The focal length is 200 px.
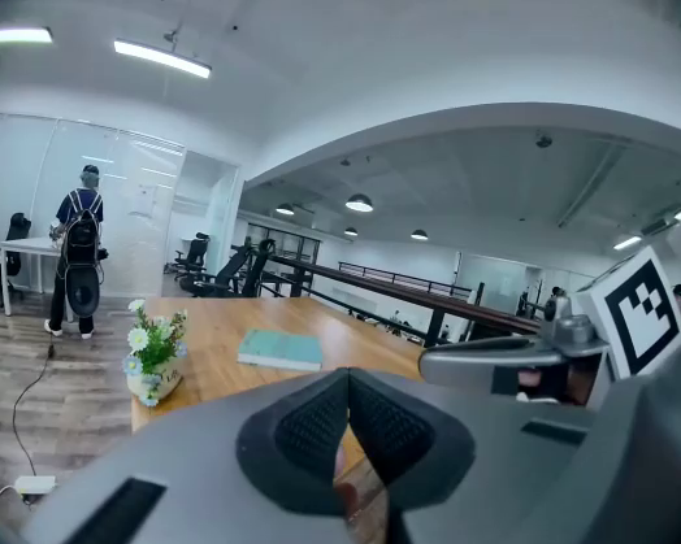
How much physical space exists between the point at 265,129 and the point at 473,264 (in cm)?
664.6

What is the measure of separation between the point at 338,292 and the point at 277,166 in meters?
5.181

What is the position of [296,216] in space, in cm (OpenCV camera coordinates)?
(-137.9, -176.8, 598.2)

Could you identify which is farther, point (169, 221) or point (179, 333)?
point (169, 221)

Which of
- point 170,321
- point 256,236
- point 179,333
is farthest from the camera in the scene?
point 256,236

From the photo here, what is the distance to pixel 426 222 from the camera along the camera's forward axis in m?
5.413

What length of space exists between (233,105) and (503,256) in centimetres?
700.2

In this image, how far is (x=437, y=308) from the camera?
955mm

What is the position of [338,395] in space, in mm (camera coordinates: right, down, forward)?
(-1, 64, 91)

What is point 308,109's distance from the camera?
2027mm

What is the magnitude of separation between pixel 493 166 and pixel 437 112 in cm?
248.8

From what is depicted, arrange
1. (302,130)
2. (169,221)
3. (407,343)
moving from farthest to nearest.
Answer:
1. (169,221)
2. (302,130)
3. (407,343)

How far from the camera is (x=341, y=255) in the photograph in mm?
6406

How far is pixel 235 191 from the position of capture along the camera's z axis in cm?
307.3

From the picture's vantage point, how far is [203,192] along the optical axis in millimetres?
3803

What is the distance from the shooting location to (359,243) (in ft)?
20.516

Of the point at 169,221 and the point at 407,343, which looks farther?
the point at 169,221

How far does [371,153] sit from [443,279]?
4393mm

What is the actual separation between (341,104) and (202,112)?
8.131 ft

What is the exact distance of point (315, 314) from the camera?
105.2 cm

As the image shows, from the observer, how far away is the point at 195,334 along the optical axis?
549mm

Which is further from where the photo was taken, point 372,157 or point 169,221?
point 372,157

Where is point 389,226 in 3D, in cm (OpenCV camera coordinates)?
(150.8, -141.2, 587.2)
